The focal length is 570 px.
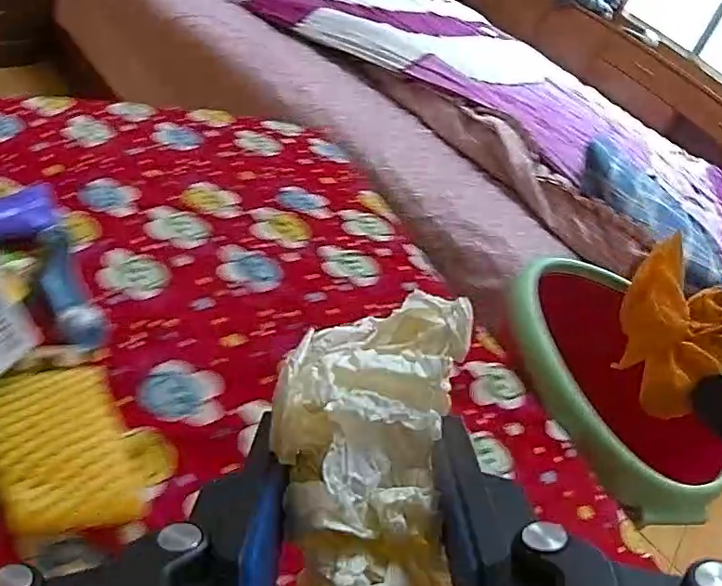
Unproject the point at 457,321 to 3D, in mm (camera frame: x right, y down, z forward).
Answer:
(20, 6, 117)

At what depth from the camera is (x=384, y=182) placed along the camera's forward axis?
2.720 ft

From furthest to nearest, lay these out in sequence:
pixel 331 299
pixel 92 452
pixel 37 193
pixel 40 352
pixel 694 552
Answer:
pixel 694 552
pixel 331 299
pixel 37 193
pixel 40 352
pixel 92 452

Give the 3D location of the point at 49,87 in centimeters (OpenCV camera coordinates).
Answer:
(-92.7, -60.4, 143.7)

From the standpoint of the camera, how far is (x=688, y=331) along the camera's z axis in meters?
0.196

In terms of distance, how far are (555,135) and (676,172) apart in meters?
0.722

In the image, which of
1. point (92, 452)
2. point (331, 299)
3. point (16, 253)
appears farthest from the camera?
point (331, 299)

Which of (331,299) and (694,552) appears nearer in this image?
(331,299)

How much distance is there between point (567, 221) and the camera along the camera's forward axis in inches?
31.82

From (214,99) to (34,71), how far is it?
0.933m

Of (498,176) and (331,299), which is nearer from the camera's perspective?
(331,299)

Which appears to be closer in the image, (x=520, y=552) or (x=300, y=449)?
(x=520, y=552)

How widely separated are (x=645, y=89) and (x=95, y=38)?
2.613m

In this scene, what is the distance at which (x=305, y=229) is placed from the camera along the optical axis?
0.397 m

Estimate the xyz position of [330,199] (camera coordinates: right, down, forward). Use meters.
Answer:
(-0.024, -0.073, 0.441)

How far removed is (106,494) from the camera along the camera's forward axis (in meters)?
0.179

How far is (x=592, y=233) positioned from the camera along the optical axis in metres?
0.782

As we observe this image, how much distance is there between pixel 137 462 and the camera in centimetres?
21.9

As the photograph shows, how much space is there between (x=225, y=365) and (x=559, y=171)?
2.408 ft

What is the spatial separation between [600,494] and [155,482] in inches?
9.65

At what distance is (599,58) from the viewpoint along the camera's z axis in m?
2.721

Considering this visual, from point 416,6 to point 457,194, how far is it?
130.0 cm

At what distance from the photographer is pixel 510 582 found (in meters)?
0.070
